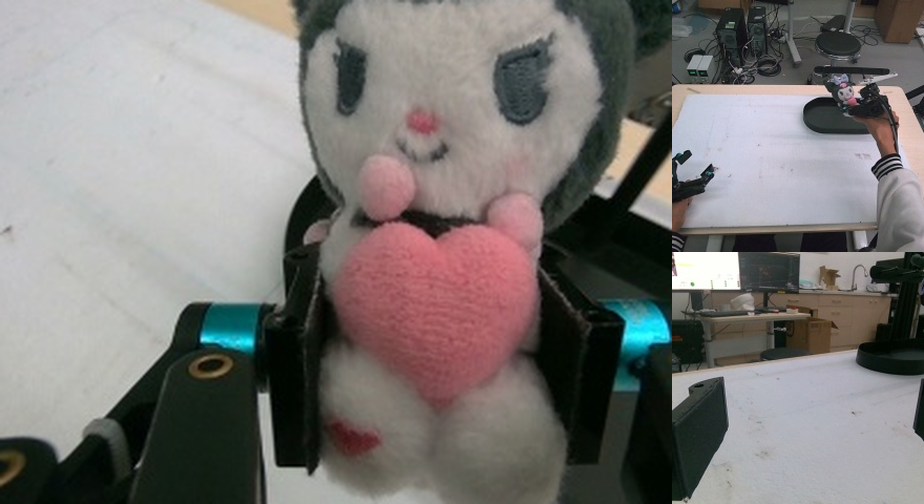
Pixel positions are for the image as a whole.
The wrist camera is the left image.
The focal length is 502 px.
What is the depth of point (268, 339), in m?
0.074
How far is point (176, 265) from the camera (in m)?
0.292
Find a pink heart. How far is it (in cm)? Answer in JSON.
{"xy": [438, 307], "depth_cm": 7.2}
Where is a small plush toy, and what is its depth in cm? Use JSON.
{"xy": [445, 217], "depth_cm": 7.9}
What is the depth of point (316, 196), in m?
0.293
